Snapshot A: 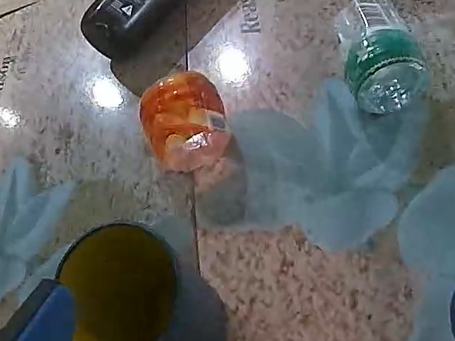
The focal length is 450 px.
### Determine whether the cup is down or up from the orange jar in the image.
down

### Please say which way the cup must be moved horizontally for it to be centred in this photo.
right

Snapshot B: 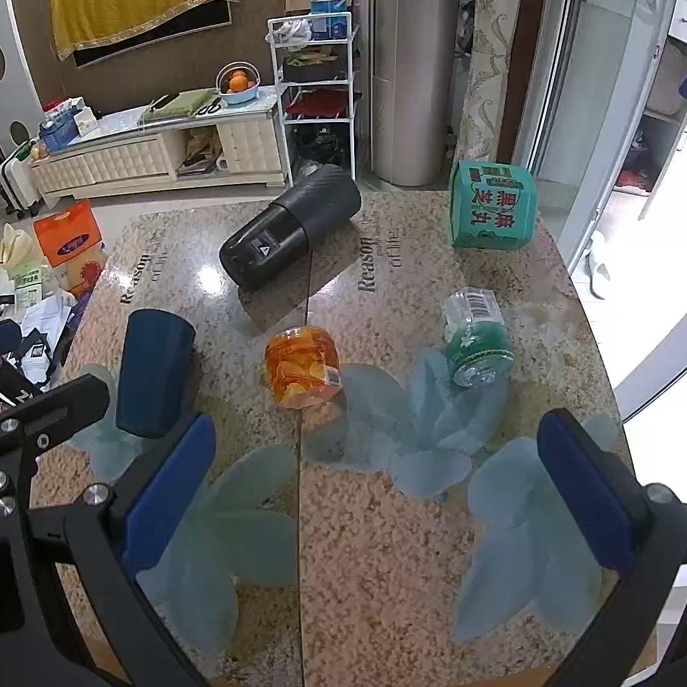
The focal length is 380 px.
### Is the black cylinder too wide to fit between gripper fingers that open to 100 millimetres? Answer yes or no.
no

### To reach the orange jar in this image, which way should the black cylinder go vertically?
down

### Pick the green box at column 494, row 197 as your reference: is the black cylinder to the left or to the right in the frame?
left

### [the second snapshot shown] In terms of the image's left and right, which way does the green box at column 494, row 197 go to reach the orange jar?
left

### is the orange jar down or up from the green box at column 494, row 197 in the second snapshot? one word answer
down

